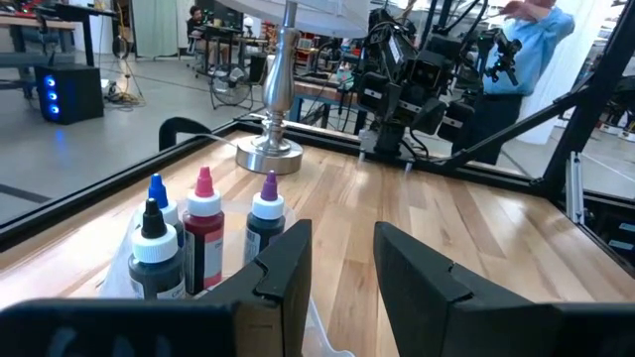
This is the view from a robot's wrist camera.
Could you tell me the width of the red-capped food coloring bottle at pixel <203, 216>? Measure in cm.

3.0 cm

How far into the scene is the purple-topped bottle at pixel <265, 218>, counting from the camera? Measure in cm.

27.5 cm

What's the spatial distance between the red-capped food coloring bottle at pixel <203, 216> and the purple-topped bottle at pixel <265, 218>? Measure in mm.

50 mm

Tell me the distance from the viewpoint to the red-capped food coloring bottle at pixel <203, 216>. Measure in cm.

26.2 cm

